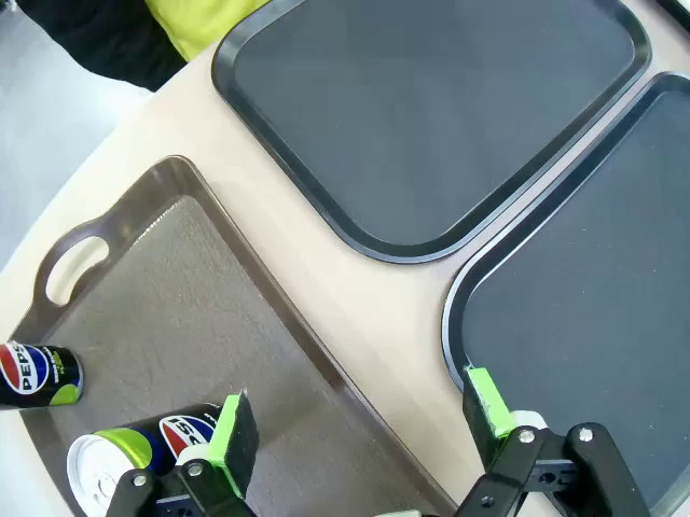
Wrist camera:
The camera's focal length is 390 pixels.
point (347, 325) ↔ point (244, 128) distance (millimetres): 168
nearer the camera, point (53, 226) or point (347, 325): point (347, 325)
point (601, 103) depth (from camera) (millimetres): 242
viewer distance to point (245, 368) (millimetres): 249
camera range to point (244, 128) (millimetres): 275
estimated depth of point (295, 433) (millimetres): 240
